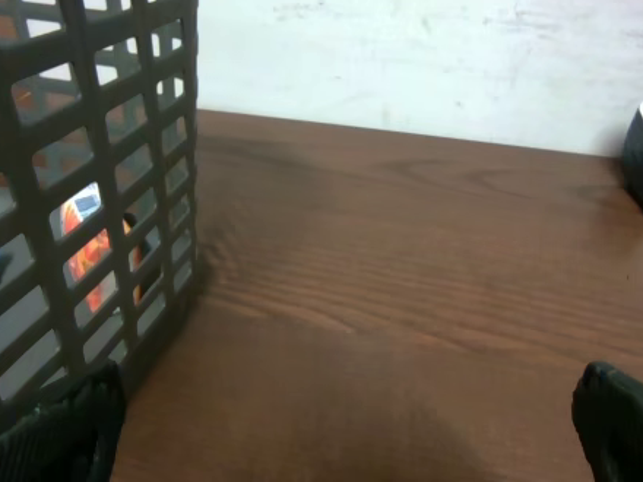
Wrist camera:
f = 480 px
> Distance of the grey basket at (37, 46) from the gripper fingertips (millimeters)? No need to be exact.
~134 millimetres.
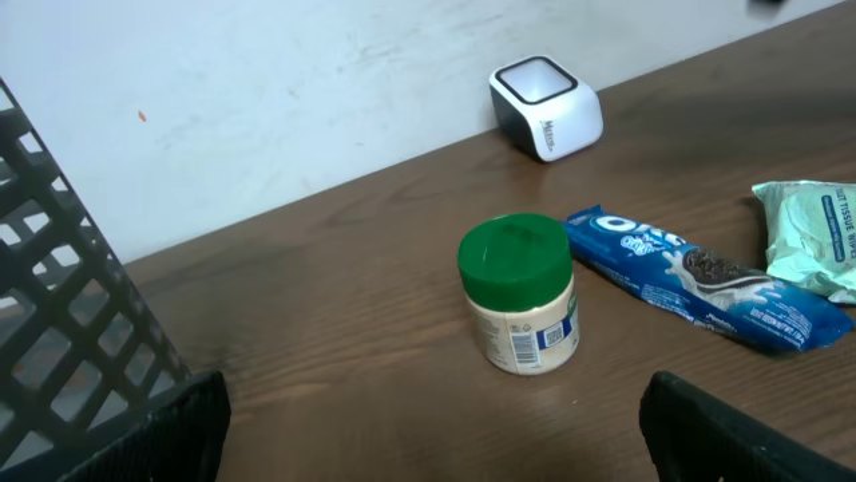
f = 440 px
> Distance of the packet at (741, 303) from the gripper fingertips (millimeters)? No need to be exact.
~233 millimetres.
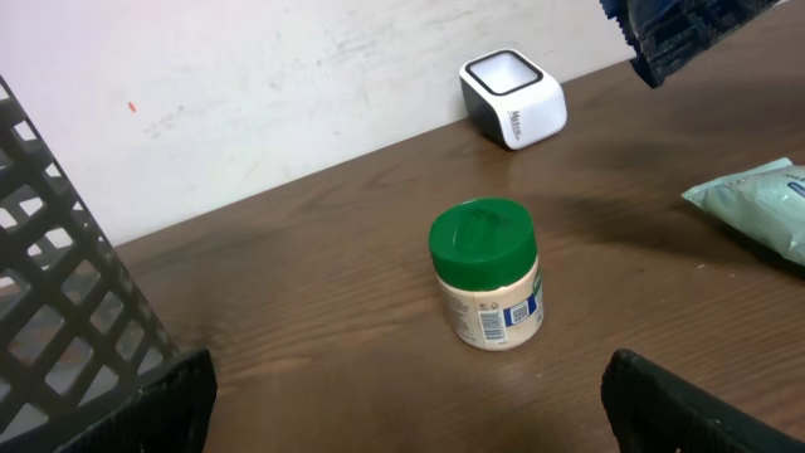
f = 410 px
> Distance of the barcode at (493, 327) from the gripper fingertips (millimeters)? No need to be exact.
~179 millimetres.
